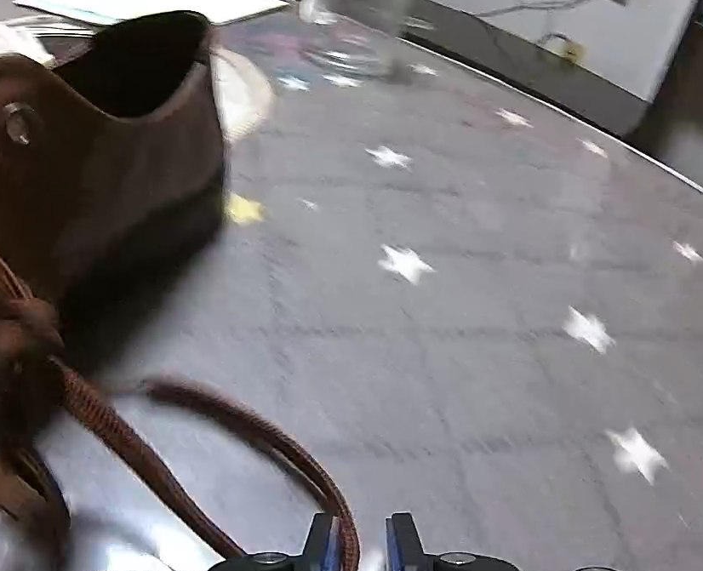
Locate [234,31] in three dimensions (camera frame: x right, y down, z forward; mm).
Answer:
(-98, -218, 502)

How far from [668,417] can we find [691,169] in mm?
2205

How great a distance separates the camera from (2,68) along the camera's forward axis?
139mm

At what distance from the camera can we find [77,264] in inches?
7.23

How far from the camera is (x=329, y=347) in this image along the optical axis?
0.233 metres

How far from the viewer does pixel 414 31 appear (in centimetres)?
200.6

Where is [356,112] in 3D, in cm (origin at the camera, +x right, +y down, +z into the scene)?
(0.3, -11.4, 40.8)

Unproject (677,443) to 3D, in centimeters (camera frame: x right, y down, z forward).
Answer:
(13.5, 6.2, 23.1)

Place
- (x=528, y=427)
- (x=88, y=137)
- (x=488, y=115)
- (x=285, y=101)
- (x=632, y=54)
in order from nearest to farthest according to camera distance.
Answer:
1. (x=88, y=137)
2. (x=528, y=427)
3. (x=285, y=101)
4. (x=488, y=115)
5. (x=632, y=54)

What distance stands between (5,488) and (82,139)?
0.319 ft

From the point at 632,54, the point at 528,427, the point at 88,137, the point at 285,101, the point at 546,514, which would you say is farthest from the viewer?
the point at 632,54

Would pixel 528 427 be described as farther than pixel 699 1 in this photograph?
No

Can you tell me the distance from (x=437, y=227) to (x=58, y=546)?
9.01 inches

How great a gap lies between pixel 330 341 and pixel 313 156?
0.476 feet

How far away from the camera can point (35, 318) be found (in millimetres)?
139

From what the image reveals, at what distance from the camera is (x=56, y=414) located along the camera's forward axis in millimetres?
184

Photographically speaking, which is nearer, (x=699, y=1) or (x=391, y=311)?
(x=391, y=311)

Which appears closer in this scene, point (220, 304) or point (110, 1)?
point (220, 304)

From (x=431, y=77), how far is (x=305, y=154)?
0.207 meters

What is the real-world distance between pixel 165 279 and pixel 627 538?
0.198 metres

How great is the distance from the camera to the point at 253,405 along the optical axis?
0.668ft

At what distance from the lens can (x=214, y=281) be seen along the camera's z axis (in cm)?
24.8

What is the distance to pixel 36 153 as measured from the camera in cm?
15.2
